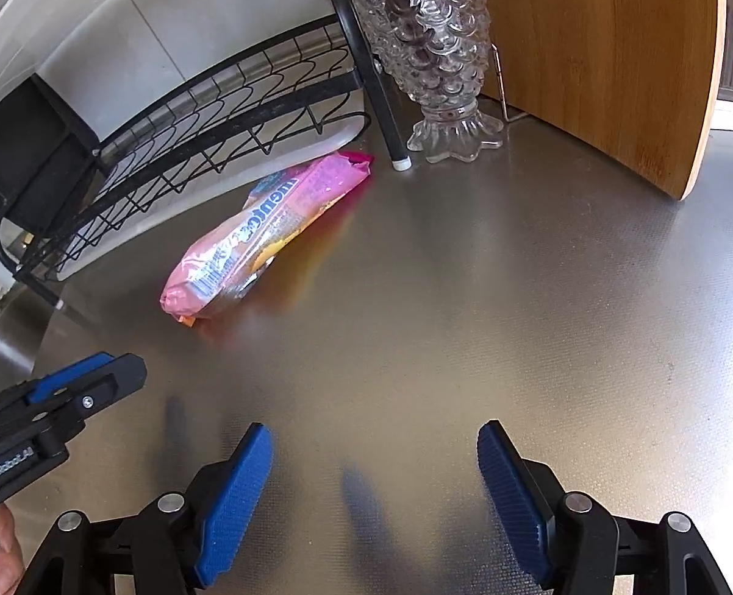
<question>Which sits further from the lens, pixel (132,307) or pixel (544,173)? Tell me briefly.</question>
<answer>Probably pixel (132,307).</answer>
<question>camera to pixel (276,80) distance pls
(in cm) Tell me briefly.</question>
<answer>Estimated at 33.5 cm.</answer>
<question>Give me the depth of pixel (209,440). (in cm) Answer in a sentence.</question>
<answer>It's 16.7 cm away.</answer>
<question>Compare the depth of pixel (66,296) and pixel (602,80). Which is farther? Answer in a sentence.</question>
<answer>The farther one is pixel (66,296).</answer>
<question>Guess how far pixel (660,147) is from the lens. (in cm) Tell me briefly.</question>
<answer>About 14.6 cm from the camera.</answer>
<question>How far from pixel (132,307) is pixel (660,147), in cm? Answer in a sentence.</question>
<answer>The distance is about 37.6 cm.</answer>
